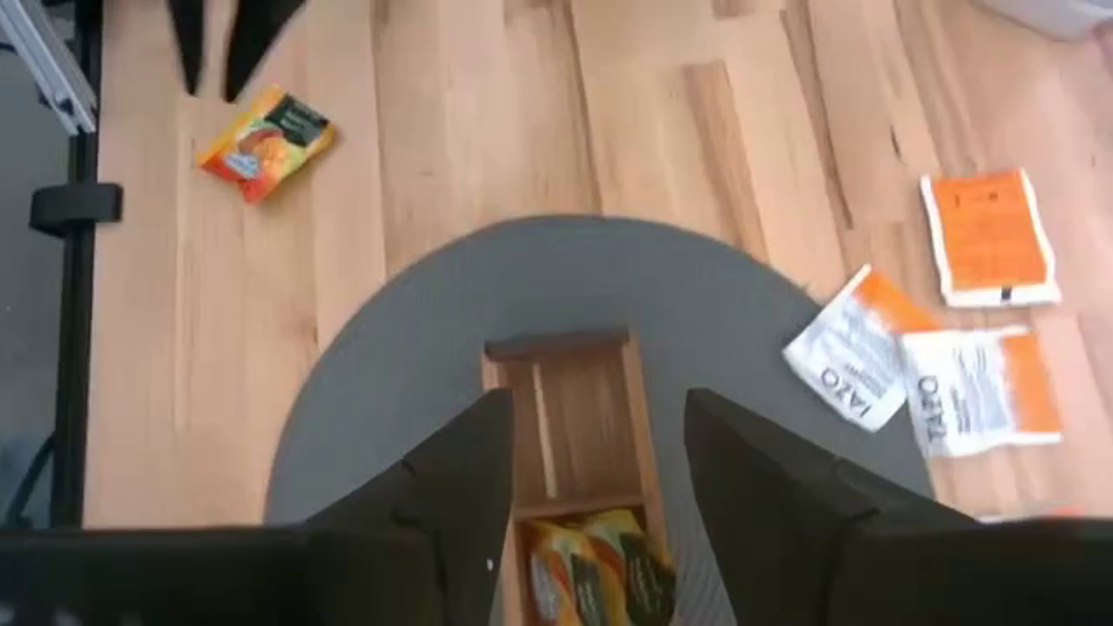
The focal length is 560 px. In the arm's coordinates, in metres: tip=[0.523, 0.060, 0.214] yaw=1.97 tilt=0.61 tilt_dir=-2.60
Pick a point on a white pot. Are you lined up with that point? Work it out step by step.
White pot: at (1065, 26)
Going straight down, the gripper lands at: (607, 441)
Offset right in the picture ≈ 0.283 m
Offset up in the picture ≈ 0.246 m
Picture right, in the arm's axes = (cos(yaw), sin(yaw)) = (cos(1.97), sin(1.97)) = (-0.389, 0.921)
Picture up, in the arm's axes = (-sin(yaw), cos(yaw)) = (-0.921, -0.389)
Move = offset right × picture right + offset up × picture up = 0.283 × (-0.389, 0.921) + 0.246 × (-0.921, -0.389) = (-0.337, 0.165) m
Goal = tip + move = (0.523, 0.060) + (-0.337, 0.165) = (0.186, 0.225) m
Distance to move = √((-0.337)² + 0.165²) = 0.375 m
Lined up (within 0.02 m)? 0.375 ≥ 0.02, so no
